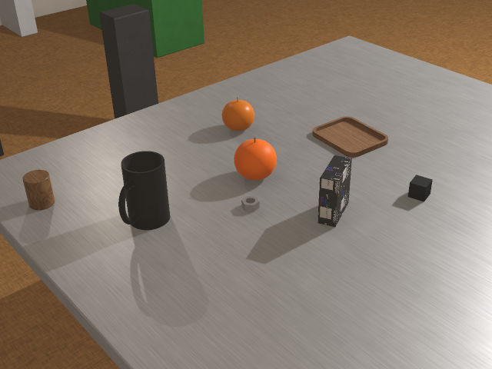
Let me know the depth of the mug near 144,191. Tell me briefly.
Around 99.6 cm.

does the cylinder near 38,189 sit further than 80 cm away from the lens
yes

how far away is the nut near 250,204 from the camera in this shot
Tell me briefly.
Maybe 106.7 cm.

Distance from the cylinder near 38,189 to the point at 399,169? Answer in a sentence.
I'd say 61.9 cm.

